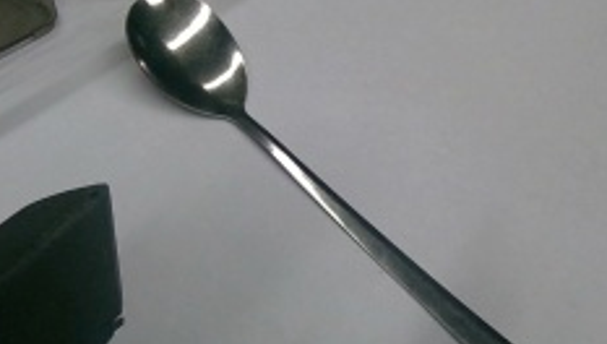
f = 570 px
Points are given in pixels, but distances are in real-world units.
(1) Measure the point at <222, 19> to the point at <592, 19>, straight line.
Solution: Roughly 16.8 centimeters
(2) How far is the point at <222, 19> from me, looking through this camera?
Solution: Roughly 22.7 centimeters
(3) ok so the point at <592, 19> and the point at <397, 168>, which one is further away from the camera in this shot
Solution: The point at <592, 19>
(4) Figure out the depth difference between the point at <66, 121> and the closer point at <74, 311>
Solution: Roughly 11.1 centimeters
(5) I'm wondering how far the point at <478, 269> is from the point at <397, 168>.
Solution: Roughly 4.3 centimeters
(6) Kindly provide the distance between the point at <66, 121> and the point at <141, 58>.
Solution: Roughly 3.2 centimeters
